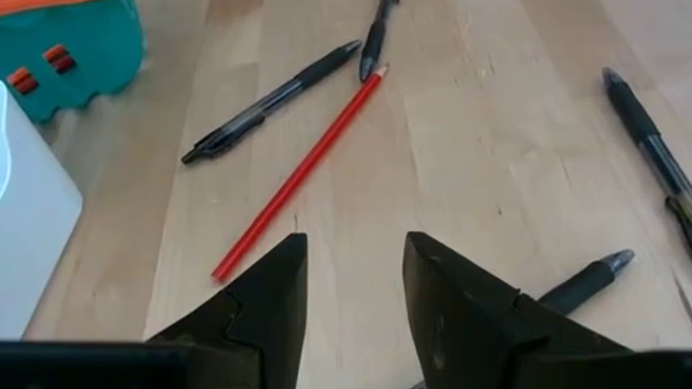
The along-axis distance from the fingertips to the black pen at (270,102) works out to 7.8 in.
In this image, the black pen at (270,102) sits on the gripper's left.
